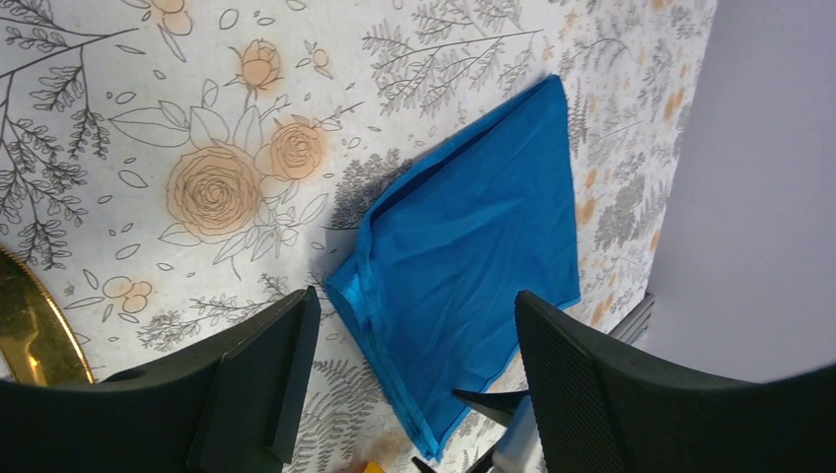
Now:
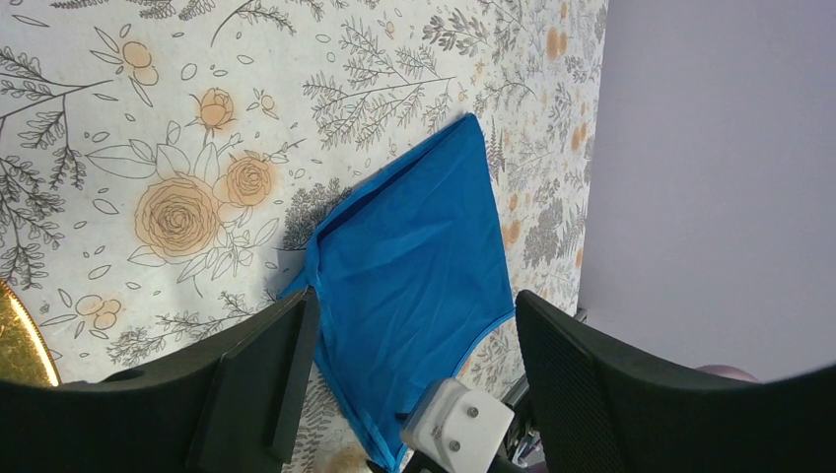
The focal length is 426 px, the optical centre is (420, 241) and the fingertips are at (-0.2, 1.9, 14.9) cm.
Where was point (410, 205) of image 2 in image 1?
[477, 181]
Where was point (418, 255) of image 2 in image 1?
[481, 237]
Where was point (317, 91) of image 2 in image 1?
[380, 45]
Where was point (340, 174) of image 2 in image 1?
[400, 144]
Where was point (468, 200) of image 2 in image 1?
[543, 176]
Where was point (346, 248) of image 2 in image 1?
[402, 229]
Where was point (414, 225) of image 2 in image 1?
[480, 203]
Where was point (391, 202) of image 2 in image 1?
[456, 178]
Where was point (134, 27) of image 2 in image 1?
out of view
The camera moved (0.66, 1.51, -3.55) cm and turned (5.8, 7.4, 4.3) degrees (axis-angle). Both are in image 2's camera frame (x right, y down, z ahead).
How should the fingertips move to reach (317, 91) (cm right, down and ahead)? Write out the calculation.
Same point in image 1: (380, 45)
Lens distortion: small
Corrected for the turn = (380, 45) rotated by (-5.8, -7.4, -4.3) degrees = (313, 97)
Shift in y = 97 - 91 = 6 px, too small to triangulate
Estimated depth ≈ 25.4 cm
Right of the camera = (x - centre x) · depth / focal length = (317 - 420) · 25.4 / 426 = -6.1 cm
Down from the camera = (y - centre y) · depth / focal length = (91 - 241) · 25.4 / 426 = -8.9 cm
From the fingertips = (right, down, depth) - fingertips = (-6.1, -8.9, 25.4) - (-0.2, 1.9, 14.9) = (-5.9, -10.8, 10.5) cm
Between the fingers? no
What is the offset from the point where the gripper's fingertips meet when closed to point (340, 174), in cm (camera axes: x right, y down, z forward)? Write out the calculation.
Same point in image 1: (400, 144)
Lens distortion: small
Corrected for the turn = (400, 144) rotated by (-5.8, -7.4, -4.3) degrees = (339, 191)
Shift in y = 191 - 174 = 17 px
Pixels from centre = 191 - 241 = -50 px
Depth = (focal length · move down - pixels from centre · move ahead) / shift = (426 · 1.51 - (-50) · (-3.55)) / 17 = (643.26 - 177.5) / 17 = 465.76 / 17 = 27.4 cm
Right of the camera = (x - centre x) · depth / focal length = (340 - 420) · 27.4 / 426 = -5.1 cm
Down from the camera = (y - centre y) · depth / focal length = (174 - 241) · 27.4 / 426 = -4.3 cm
From the fingertips = (right, down, depth) - fingertips = (-5.1, -4.3, 27.4) - (-0.2, 1.9, 14.9) = (-4.9, -6.2, 12.5) cm
Between the fingers? no
